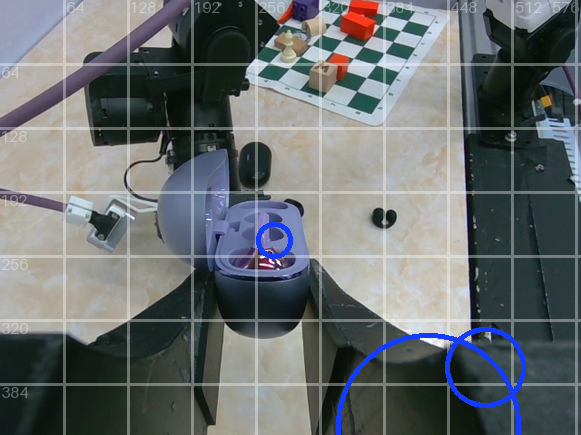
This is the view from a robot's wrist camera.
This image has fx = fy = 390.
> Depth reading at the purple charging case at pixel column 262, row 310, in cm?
Close to 10.3 cm.
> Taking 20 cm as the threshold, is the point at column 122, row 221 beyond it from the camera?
Yep.
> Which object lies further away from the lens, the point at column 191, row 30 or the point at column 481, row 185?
The point at column 481, row 185 is more distant.
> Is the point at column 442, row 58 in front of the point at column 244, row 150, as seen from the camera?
Nope.
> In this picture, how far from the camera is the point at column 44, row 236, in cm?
Roughly 42.3 cm.
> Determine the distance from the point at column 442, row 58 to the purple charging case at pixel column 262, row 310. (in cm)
About 64.2 cm apart.
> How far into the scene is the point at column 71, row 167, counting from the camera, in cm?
48.4 cm.
